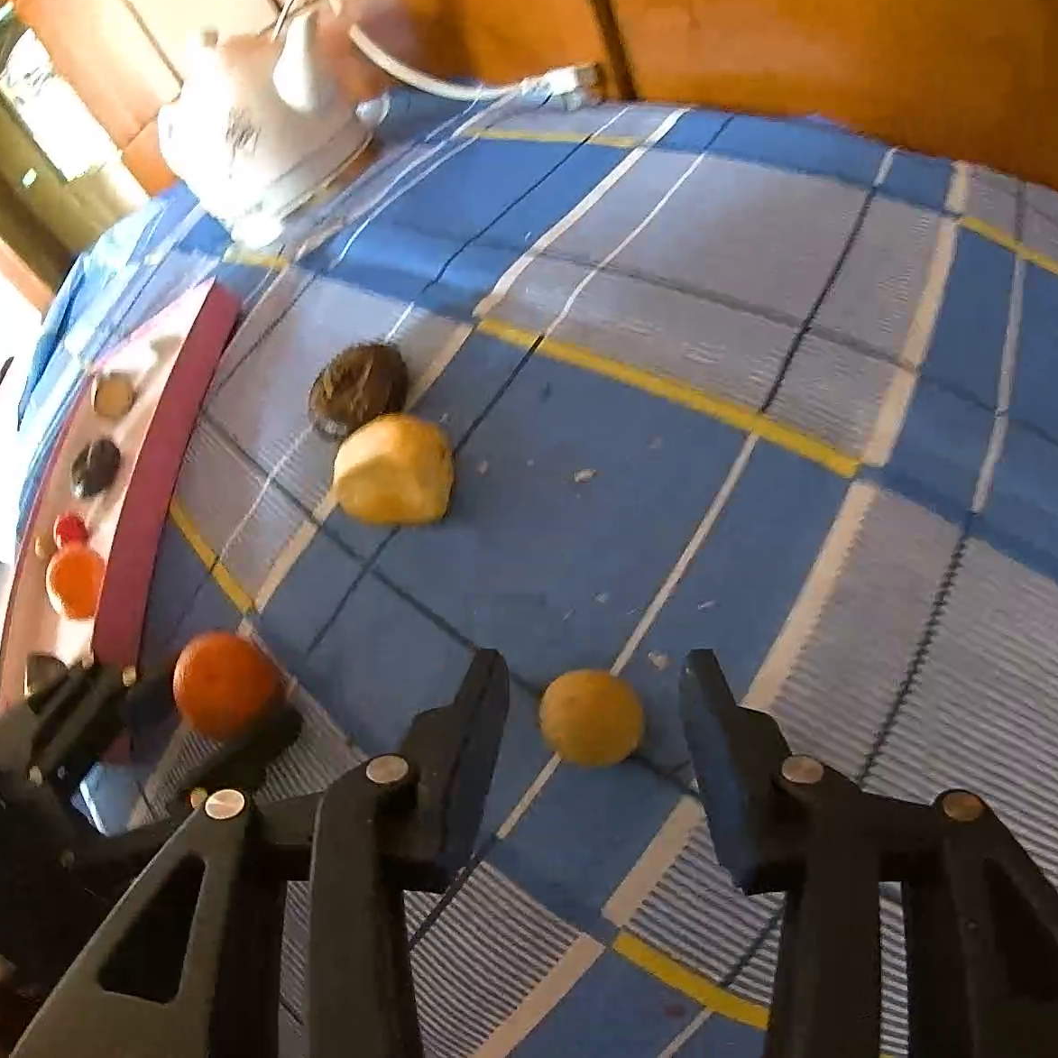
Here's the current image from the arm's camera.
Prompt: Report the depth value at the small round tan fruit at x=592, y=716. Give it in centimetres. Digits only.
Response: 13.0

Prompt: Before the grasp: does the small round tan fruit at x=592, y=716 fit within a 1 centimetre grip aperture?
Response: Nope.

